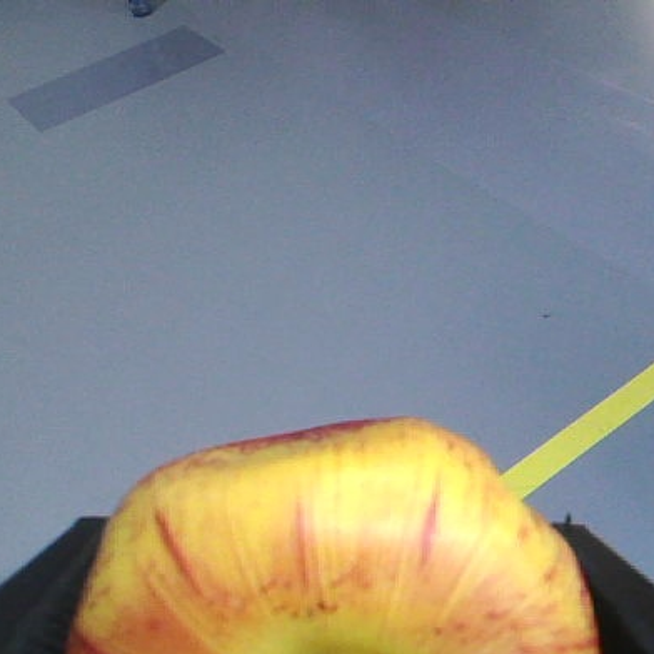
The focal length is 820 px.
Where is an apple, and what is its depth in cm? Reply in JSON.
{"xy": [327, 613], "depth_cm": 8.9}
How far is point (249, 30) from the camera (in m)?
2.574
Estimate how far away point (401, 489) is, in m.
0.093
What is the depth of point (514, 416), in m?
1.446
